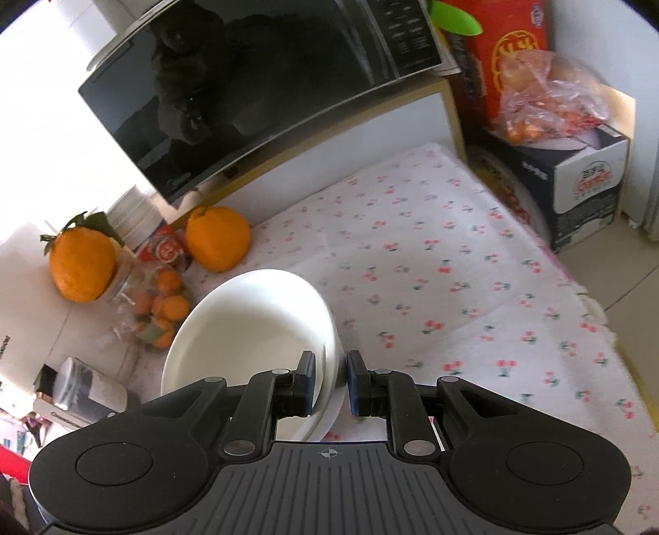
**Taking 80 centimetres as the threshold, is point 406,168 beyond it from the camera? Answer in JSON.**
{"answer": false}

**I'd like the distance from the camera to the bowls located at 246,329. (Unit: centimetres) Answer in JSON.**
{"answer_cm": 17.5}

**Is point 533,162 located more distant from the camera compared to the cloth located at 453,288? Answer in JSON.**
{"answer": true}

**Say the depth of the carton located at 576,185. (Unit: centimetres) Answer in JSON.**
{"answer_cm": 41.9}

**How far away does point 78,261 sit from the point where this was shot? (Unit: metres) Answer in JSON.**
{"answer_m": 0.279}

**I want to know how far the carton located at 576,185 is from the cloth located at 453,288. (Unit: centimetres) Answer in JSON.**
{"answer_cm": 42.3}

